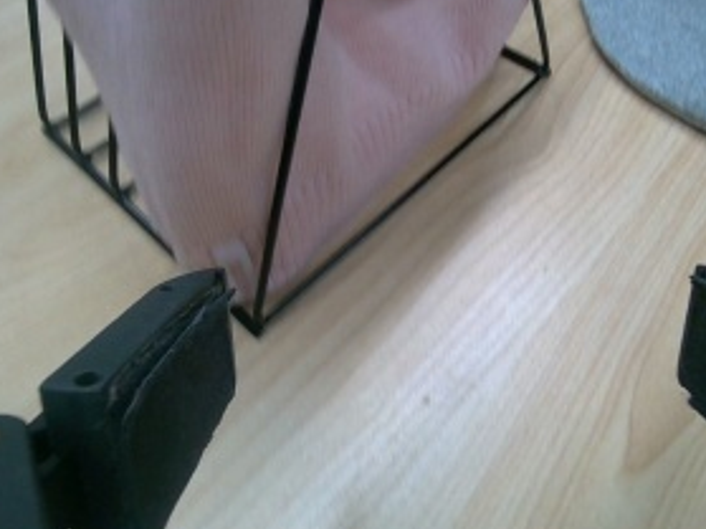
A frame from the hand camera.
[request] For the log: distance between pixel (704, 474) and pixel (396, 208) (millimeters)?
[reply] 146
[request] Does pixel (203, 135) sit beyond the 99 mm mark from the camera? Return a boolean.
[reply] true
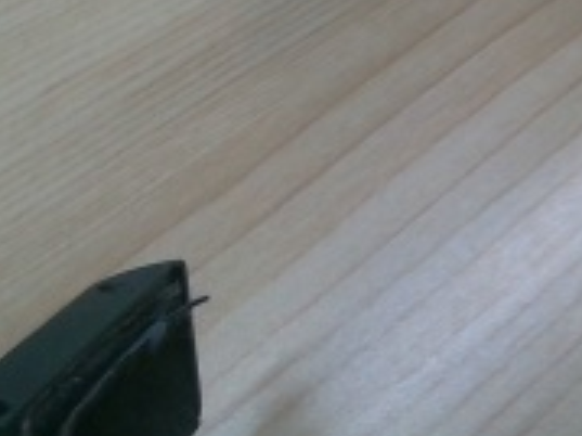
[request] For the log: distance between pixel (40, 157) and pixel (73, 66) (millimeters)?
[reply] 23
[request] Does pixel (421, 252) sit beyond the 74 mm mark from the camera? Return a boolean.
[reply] true
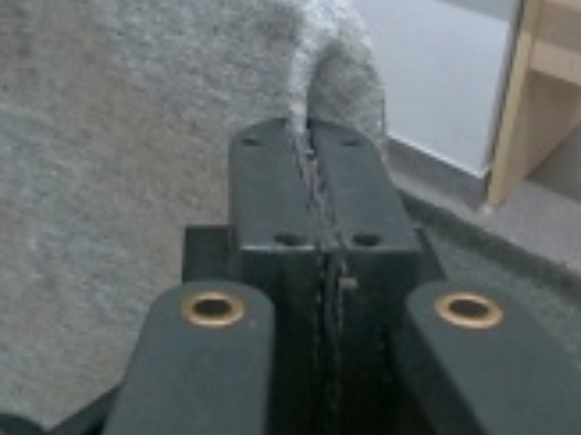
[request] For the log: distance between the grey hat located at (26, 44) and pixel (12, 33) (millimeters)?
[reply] 4
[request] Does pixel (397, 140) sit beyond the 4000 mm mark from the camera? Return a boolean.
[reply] false
